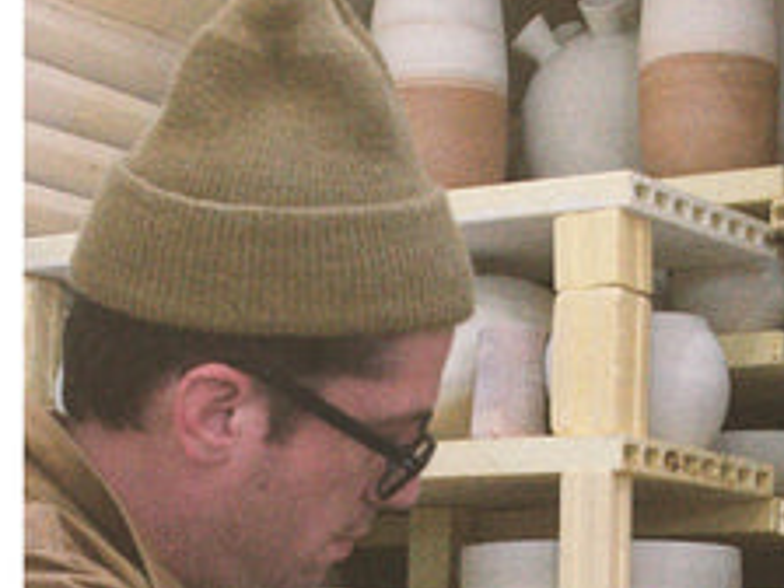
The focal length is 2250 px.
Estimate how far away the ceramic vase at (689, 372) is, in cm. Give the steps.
Edges: (689, 314), (689, 449)
Physical size ≈ 12.8 cm
Apparent size = 449 - 314 = 135 px
Depth = focal length · physical size / apparent size = 2250 · 12.8 / 135 = 213.3 cm
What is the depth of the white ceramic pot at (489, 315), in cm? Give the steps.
Edges: (524, 278), (464, 437)
Physical size ≈ 15.9 cm
Apparent size = √((524 - 464)² + (437 - 278)²) = 170 px
Depth = focal length · physical size / apparent size = 2250 · 15.9 / 170 = 210.4 cm
